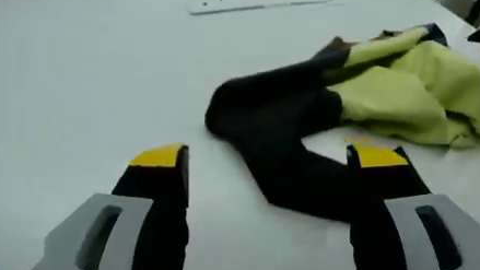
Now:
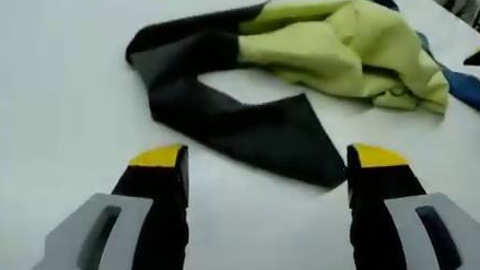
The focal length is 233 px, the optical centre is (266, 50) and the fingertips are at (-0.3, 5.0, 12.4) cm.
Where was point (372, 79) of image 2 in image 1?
[449, 124]
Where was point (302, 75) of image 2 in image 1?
[396, 129]
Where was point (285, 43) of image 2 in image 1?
[380, 97]
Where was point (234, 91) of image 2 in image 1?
[337, 154]
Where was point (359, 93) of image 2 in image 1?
[444, 141]
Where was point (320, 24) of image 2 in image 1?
[406, 74]
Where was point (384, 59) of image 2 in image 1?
[459, 106]
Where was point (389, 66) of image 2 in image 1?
[464, 112]
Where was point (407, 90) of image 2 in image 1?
[472, 130]
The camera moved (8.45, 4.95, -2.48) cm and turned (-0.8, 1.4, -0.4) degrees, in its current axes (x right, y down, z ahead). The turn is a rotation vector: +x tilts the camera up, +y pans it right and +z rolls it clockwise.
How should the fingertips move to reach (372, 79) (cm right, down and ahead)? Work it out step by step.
In image 1: (449, 124)
Lens distortion: too large to triangulate
Depth ≈ 20.9 cm
Right of the camera ≈ 10.3 cm
Down from the camera ≈ 2.8 cm
From the fingertips = (right, down, depth) - fingertips = (10.3, 2.8, 20.9) - (-0.3, 5.0, 12.4) = (10.6, -2.2, 8.5) cm
Between the fingers? no
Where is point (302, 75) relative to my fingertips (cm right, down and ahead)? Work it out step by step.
In image 1: (396, 129)
Lens distortion: too large to triangulate
Depth ≈ 21.3 cm
Right of the camera = (x - centre x) * depth / focal length = (302 - 266) * 21.3 / 233 = 3.3 cm
Down from the camera = (y - centre y) * depth / focal length = (75 - 50) * 21.3 / 233 = 2.3 cm
From the fingertips = (right, down, depth) - fingertips = (3.3, 2.3, 21.3) - (-0.3, 5.0, 12.4) = (3.6, -2.7, 8.9) cm
Between the fingers? no
